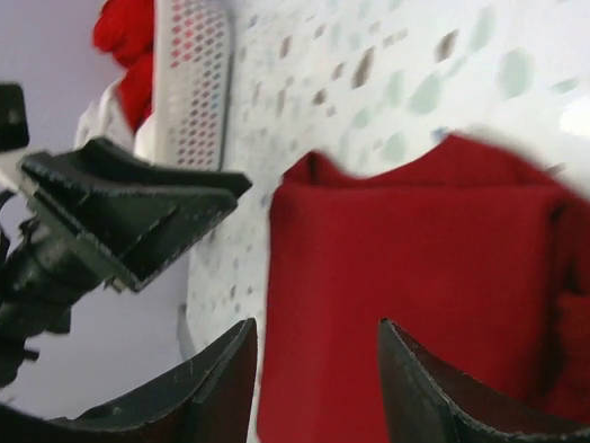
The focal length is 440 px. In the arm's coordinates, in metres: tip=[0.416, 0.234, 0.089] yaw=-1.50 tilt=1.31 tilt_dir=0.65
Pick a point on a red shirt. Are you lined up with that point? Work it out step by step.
Red shirt: at (423, 293)
Spot straight below the gripper: (456, 327)
Error right in the image: about -0.021 m
Error up in the image: about 0.014 m
Image right, in the arm's axes = (cos(yaw), sin(yaw)) = (cos(-1.50), sin(-1.50)) = (0.071, -0.997)
Image up, in the arm's axes = (-sin(yaw), cos(yaw)) = (0.997, 0.071)
Move = error right * image right + error up * image up = -0.021 * (0.071, -0.997) + 0.014 * (0.997, 0.071) = (0.012, 0.022) m
Goal = tip + move = (0.416, 0.234) + (0.012, 0.022) = (0.428, 0.256) m
Length of the move = sqrt(0.012^2 + 0.022^2) = 0.025 m
Lined up (within 0.02 m)? 0.025 >= 0.02, so no
